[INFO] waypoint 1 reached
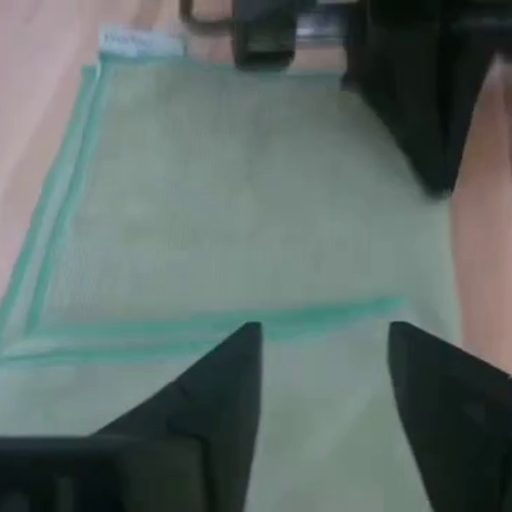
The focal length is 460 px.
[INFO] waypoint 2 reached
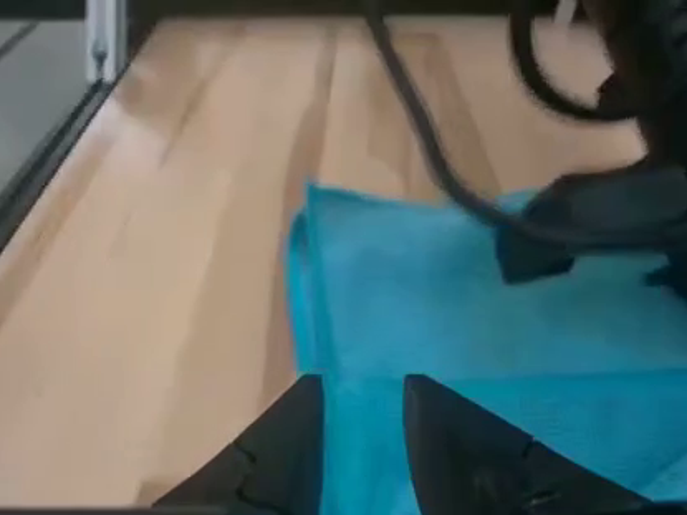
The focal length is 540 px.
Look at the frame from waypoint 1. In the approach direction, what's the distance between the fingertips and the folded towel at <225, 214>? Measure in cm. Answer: 12.6 centimetres
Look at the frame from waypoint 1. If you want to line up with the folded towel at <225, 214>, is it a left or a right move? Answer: Left
